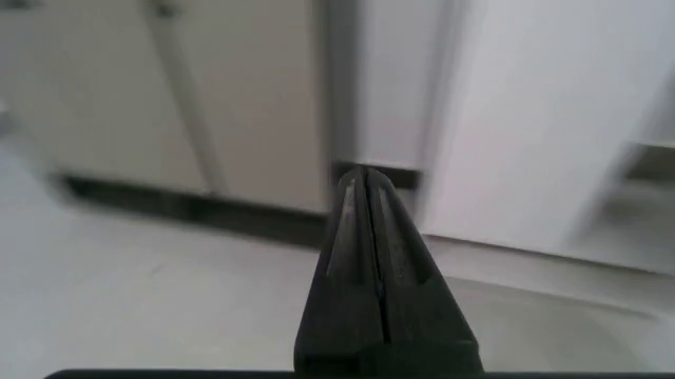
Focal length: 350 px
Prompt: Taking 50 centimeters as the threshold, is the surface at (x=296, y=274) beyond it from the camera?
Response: Yes

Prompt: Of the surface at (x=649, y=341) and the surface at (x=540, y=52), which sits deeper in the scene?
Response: The surface at (x=649, y=341)

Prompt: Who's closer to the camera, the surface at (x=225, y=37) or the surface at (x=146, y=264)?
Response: The surface at (x=225, y=37)

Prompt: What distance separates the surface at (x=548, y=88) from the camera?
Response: Roughly 37.2 centimeters

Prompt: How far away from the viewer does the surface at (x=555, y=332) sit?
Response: Roughly 55.5 centimeters

